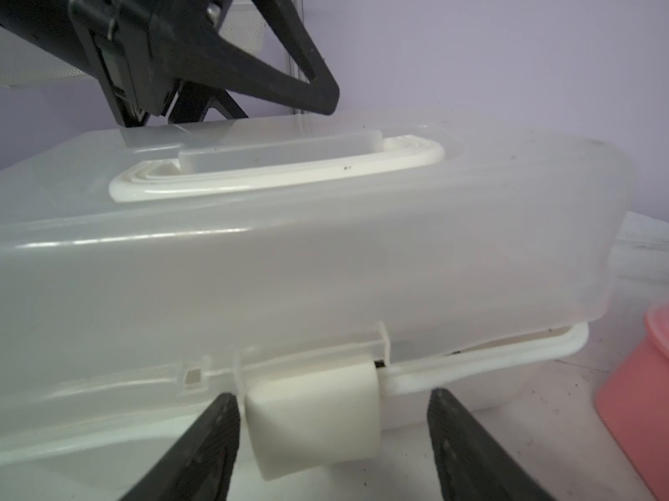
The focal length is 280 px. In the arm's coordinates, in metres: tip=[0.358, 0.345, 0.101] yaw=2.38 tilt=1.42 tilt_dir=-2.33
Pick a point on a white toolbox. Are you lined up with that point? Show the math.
White toolbox: pixel (165, 264)
Going straight down, the gripper lands at: (333, 410)
Gap right in the image ~ -0.045 m
Gap up in the image ~ 0.011 m
Image right, in the arm's axes = (cos(yaw), sin(yaw)) = (cos(2.38), sin(2.38)) = (-0.724, 0.690)
Image up, in the arm's axes = (-sin(yaw), cos(yaw)) = (-0.690, -0.724)
Move = gap right * image right + gap up * image up = -0.045 * (-0.724, 0.690) + 0.011 * (-0.690, -0.724) = (0.025, -0.039) m
Goal = tip + move = (0.358, 0.345) + (0.025, -0.039) = (0.383, 0.306) m
Distance to move = sqrt(0.025**2 + (-0.039)**2) = 0.046 m
Lined up (within 0.02 m)? 0.046 >= 0.02, so no
